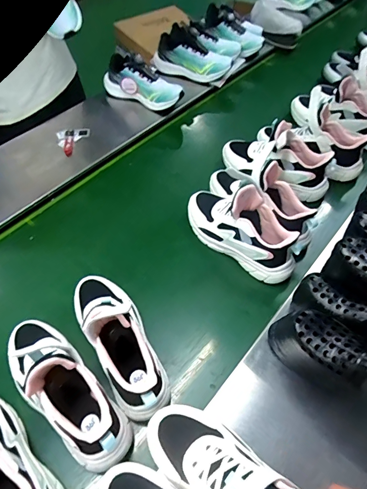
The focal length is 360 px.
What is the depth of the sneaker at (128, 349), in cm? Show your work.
Opposite edges: (86, 276), (154, 414)
Actual size across the view ≈ 24.7 cm
Apparent size = sqrt((154 - 86)^2 + (414 - 276)^2) = 154 px
Depth = focal length * actual size / apparent size = 360 * 24.7 / 154 = 57.7 cm
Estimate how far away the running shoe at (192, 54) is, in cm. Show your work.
Opposite edges: (160, 35), (222, 76)
Actual size across the view ≈ 23.4 cm
Apparent size = sqrt((222 - 160)^2 + (76 - 35)^2) = 74 px
Depth = focal length * actual size / apparent size = 360 * 23.4 / 74 = 113.8 cm
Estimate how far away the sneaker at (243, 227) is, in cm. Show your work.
Opposite edges: (198, 191), (286, 279)
Actual size across the view ≈ 25.2 cm
Apparent size = sqrt((286 - 198)^2 + (279 - 191)^2) = 124 px
Depth = focal length * actual size / apparent size = 360 * 25.2 / 124 = 73.2 cm
